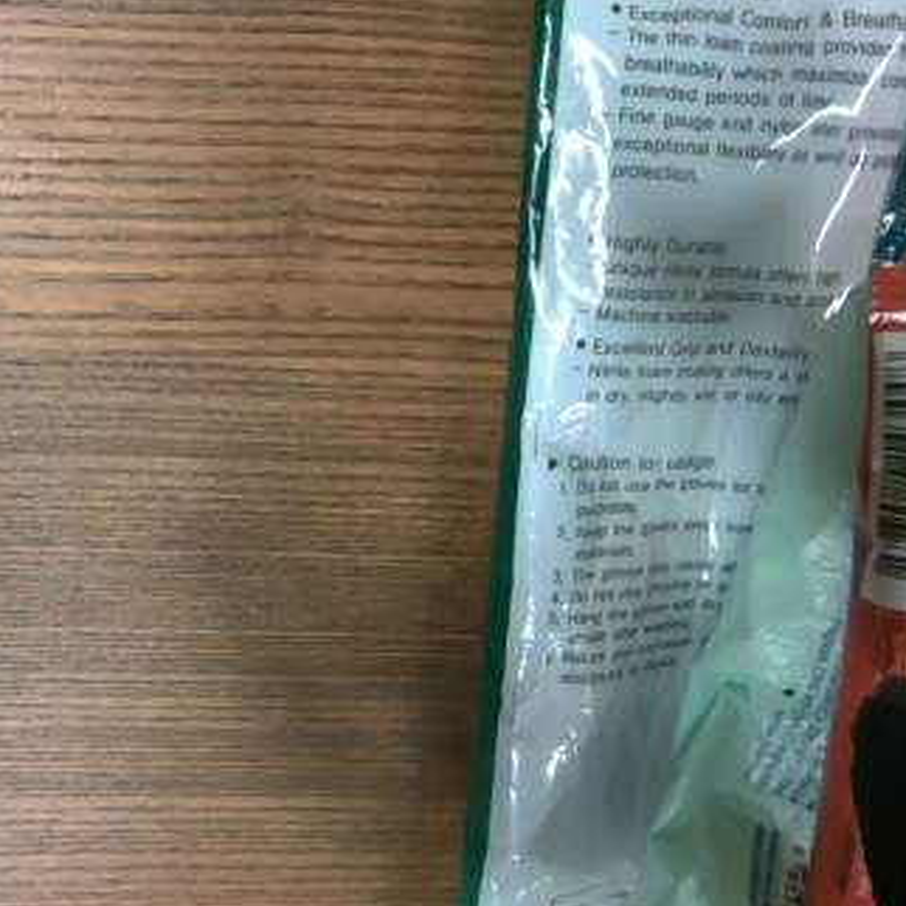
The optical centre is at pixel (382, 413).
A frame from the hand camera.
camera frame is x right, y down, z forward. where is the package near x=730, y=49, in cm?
[4.8, -5.0, 12.4]
